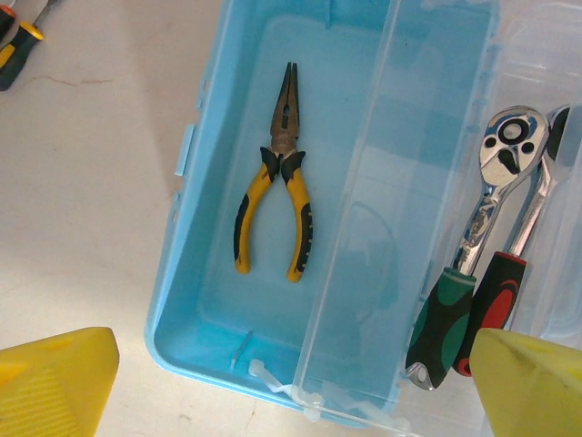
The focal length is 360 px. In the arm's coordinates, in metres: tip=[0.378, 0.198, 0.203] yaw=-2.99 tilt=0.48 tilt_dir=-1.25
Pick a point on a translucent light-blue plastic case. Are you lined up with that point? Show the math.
Translucent light-blue plastic case: pixel (195, 273)
Spot straight below the gripper: (313, 264)
Gap right in the image ≈ -0.086 m
Gap up in the image ≈ -0.006 m
Image right, in the arm's axes = (cos(yaw), sin(yaw)) = (cos(-2.99), sin(-2.99)) = (-0.989, -0.151)
Image up, in the arm's axes = (-sin(yaw), cos(yaw)) = (0.151, -0.989)
Move = gap right × image right + gap up × image up = -0.086 × (-0.989, -0.151) + (-0.006) × (0.151, -0.989) = (0.084, 0.019) m
Target = tip + move = (0.378, 0.198) + (0.084, 0.019) = (0.462, 0.217) m
Distance to move = √(0.084² + 0.019²) = 0.086 m
Lined up (within 0.02 m)? 0.086 ≥ 0.02, so no
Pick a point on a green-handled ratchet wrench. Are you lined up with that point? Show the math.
Green-handled ratchet wrench: pixel (468, 255)
Spot straight below the gripper: (313, 264)
Gap right in the image ≈ 0.081 m
Gap up in the image ≈ 0.017 m
Image right, in the arm's axes = (cos(yaw), sin(yaw)) = (cos(-2.99), sin(-2.99)) = (-0.989, -0.151)
Image up, in the arm's axes = (-sin(yaw), cos(yaw)) = (0.151, -0.989)
Move = gap right × image right + gap up × image up = 0.081 × (-0.989, -0.151) + 0.017 × (0.151, -0.989) = (-0.078, -0.029) m
Target = tip + move = (0.378, 0.198) + (-0.078, -0.029) = (0.300, 0.169) m
Distance to move = √((-0.078)² + (-0.029)²) = 0.083 m
Lined up (within 0.02 m)? 0.083 ≥ 0.02, so no
